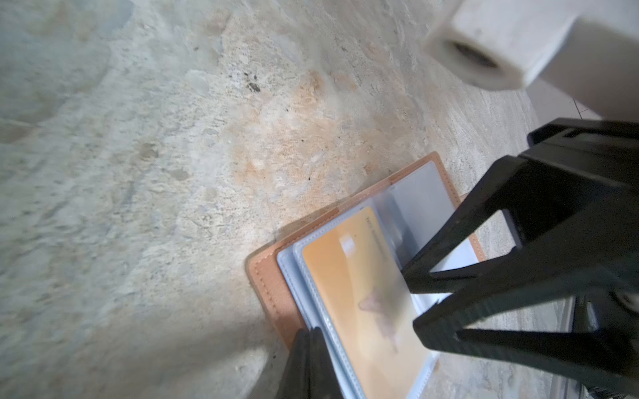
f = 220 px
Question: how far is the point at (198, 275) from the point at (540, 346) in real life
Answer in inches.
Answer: 5 in

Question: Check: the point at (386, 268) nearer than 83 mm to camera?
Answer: No

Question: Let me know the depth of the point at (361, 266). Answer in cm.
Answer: 11 cm

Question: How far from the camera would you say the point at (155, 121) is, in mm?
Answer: 91 mm

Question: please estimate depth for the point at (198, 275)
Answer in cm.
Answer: 9 cm

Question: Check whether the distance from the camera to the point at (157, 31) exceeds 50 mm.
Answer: Yes

